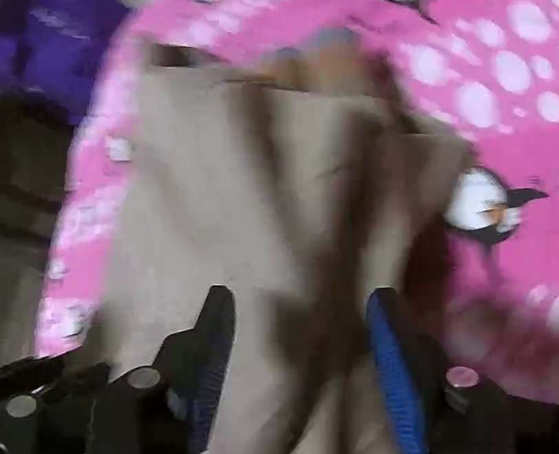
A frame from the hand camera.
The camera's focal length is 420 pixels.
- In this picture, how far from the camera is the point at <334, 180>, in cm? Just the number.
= 14.4
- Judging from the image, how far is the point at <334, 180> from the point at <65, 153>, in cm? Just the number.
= 281.9
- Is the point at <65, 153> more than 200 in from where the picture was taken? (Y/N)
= N.
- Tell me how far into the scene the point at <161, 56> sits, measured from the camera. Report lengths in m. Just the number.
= 0.284
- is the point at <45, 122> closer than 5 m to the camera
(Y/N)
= Y.
